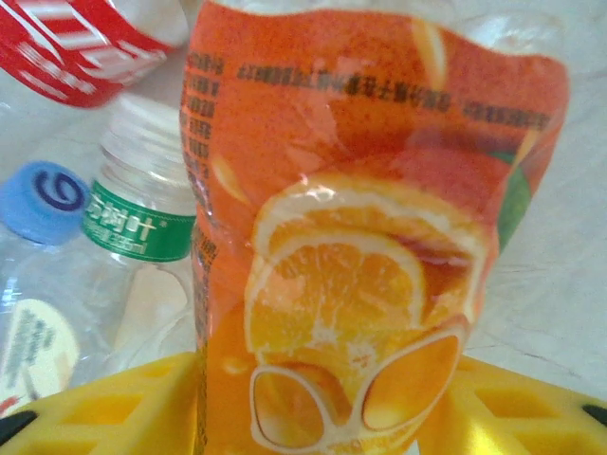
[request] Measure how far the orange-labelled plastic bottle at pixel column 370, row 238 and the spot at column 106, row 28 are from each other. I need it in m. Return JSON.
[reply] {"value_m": 0.116}
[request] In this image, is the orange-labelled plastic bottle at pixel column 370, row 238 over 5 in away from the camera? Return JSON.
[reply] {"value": false}
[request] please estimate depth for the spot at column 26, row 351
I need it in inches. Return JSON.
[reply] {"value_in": 5.0}
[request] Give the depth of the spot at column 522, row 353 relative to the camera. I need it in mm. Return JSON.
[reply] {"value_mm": 127}
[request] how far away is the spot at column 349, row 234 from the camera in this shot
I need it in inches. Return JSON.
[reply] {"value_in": 2.0}
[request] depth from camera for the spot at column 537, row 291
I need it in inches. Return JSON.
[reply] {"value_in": 4.8}
